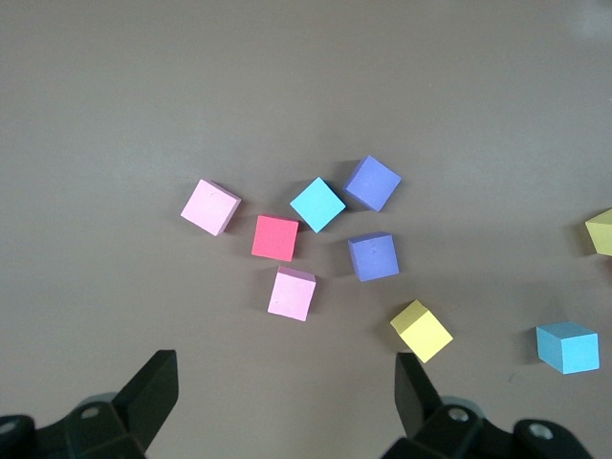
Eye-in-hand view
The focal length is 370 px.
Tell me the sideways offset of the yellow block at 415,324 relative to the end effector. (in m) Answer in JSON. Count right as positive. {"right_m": 0.174}
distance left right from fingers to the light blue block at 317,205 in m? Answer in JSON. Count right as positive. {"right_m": 0.023}
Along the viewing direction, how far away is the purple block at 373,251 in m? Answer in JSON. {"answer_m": 0.560}
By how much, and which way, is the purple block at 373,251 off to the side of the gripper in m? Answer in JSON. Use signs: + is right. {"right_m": 0.107}
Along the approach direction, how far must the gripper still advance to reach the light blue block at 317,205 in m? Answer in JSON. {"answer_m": 0.393}
